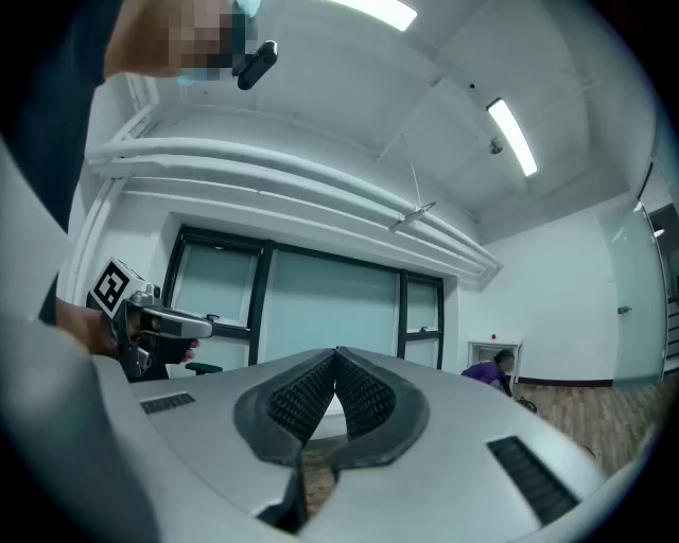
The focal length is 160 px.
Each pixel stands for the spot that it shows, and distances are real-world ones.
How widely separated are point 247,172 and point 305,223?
658 mm

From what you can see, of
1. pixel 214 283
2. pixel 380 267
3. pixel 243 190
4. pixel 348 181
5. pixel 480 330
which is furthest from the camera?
pixel 480 330

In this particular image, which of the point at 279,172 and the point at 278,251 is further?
the point at 278,251

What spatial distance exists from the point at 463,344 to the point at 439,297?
0.858m

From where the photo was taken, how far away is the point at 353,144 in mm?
1843

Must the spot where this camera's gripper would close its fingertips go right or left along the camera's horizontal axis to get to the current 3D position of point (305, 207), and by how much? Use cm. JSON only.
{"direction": "left", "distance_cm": 30.8}

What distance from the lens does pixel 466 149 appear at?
1.642m

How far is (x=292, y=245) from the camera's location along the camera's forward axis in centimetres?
166.8

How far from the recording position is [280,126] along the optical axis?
151.1cm

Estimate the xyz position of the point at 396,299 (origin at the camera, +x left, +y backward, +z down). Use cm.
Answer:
(-78.0, -210.6, 42.0)

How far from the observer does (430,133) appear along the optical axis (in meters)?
1.597

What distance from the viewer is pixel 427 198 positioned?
225.2 centimetres

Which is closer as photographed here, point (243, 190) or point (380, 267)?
point (243, 190)

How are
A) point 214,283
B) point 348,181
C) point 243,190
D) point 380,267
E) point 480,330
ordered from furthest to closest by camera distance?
point 480,330, point 380,267, point 214,283, point 243,190, point 348,181

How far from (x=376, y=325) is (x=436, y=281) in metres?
1.345

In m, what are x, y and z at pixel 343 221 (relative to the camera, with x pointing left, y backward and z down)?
(-0.040, -1.573, -0.482)

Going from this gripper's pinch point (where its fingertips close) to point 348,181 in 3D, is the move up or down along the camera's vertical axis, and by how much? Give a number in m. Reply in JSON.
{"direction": "up", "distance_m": 0.664}

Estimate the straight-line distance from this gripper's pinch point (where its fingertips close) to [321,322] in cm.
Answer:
166.9

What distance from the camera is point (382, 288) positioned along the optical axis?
206.5 cm

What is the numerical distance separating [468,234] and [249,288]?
3.732 meters

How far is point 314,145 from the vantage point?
1622 millimetres

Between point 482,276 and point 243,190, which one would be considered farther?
point 482,276

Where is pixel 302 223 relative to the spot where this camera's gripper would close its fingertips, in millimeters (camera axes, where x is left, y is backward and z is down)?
(333, -1345, -482)

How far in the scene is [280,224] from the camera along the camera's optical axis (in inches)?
53.76

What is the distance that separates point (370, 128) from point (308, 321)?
8.073 feet

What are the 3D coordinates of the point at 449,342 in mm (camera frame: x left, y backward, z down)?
(-1736, -2115, 1155)

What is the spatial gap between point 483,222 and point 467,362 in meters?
2.846
